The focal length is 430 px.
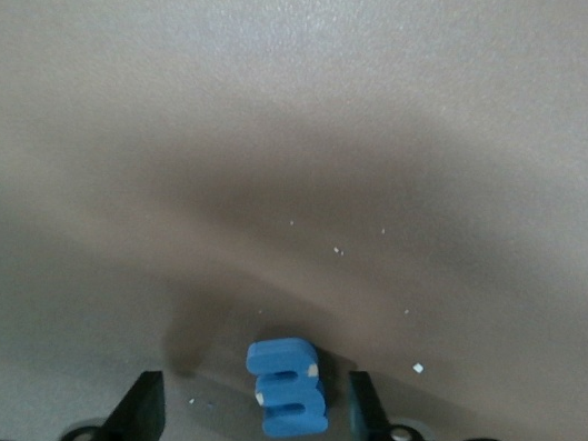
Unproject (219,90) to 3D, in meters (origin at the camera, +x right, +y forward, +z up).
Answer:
(-0.022, 0.127, 0.038)

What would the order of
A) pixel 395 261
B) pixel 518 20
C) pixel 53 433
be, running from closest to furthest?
pixel 518 20, pixel 395 261, pixel 53 433

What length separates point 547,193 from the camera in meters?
0.135

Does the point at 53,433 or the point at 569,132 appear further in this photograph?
the point at 53,433

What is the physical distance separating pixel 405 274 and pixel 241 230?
0.056 m

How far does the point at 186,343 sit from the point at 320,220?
0.220 feet

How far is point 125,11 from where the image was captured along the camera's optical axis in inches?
4.74

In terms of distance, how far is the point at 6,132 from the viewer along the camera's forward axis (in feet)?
0.432

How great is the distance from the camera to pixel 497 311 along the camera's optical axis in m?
0.148

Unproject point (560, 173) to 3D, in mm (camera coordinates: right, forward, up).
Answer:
(81, 133, 14)

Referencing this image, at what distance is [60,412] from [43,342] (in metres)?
0.032

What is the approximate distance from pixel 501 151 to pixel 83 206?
13.2 centimetres

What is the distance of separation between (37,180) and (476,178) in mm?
139

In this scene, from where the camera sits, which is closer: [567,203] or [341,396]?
[567,203]

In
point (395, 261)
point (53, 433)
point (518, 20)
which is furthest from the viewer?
point (53, 433)

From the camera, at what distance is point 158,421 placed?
14.9 centimetres

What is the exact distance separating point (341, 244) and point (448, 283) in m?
0.039

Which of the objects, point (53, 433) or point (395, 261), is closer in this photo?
point (395, 261)

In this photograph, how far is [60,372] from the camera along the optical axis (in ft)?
0.523

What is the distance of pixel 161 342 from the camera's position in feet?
0.506

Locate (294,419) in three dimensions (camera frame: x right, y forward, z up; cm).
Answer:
(0.0, 15.4, -7.2)

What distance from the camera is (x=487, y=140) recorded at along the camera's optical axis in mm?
130

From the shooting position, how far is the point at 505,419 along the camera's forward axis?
16.2 cm
